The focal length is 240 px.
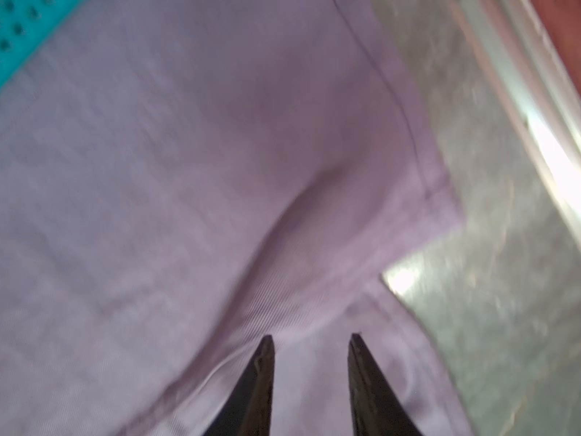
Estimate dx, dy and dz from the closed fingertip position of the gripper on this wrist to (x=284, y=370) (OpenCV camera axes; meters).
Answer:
(-0.011, 0.050, 0.077)

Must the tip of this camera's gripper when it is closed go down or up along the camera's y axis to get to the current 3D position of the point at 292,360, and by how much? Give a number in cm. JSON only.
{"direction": "down", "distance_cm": 4.2}

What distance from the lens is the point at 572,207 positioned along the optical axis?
13.6 centimetres

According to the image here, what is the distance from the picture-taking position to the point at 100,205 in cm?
16.3

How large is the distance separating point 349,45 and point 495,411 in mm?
246

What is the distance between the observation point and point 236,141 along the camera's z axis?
14.8 cm

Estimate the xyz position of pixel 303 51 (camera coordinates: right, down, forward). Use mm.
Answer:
(8, -87, 135)

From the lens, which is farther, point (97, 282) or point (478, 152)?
point (97, 282)

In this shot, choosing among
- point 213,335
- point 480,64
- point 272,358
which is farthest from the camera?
point 213,335

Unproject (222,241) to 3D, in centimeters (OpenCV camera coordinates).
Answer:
(-4.2, 1.4, 15.9)

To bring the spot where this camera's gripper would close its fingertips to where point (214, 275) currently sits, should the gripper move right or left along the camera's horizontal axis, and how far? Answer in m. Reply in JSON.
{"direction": "left", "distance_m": 0.057}

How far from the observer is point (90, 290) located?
174 mm

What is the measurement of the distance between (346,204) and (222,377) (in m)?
0.142

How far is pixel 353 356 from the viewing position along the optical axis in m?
0.085

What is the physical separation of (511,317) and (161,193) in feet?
0.778

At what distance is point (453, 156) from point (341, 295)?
0.343 feet

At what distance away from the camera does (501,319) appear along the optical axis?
152 millimetres

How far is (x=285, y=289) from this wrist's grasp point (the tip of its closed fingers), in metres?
0.067

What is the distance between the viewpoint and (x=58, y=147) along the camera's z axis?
0.520 ft

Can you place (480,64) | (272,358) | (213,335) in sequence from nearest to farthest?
(272,358) < (480,64) < (213,335)

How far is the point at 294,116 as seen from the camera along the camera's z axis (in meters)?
0.142

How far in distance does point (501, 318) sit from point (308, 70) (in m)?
0.190

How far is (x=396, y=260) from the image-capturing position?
0.152 metres

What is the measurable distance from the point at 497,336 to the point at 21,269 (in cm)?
31.9

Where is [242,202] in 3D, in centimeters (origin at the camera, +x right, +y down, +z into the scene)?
(-2.9, -0.9, 15.4)

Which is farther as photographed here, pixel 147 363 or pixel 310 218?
pixel 147 363
